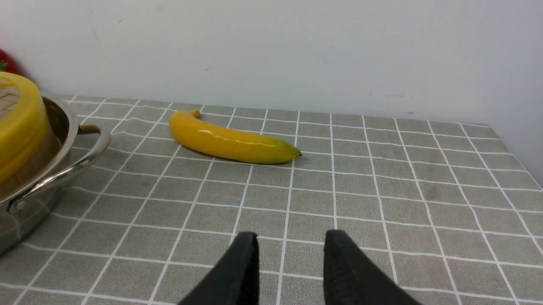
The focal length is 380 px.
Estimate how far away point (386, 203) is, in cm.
39.9
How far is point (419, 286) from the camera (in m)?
0.311
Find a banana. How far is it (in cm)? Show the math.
Position in the image: (231, 142)
Endpoints: (168, 121), (288, 162)
Apparent size = sqrt((288 - 168)^2 + (162 - 121)^2) = 127 px
Physical size: about 16.1 cm
Depth = focal length * physical size / apparent size = 380 * 16.1 / 127 = 48.2 cm
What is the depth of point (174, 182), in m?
0.416
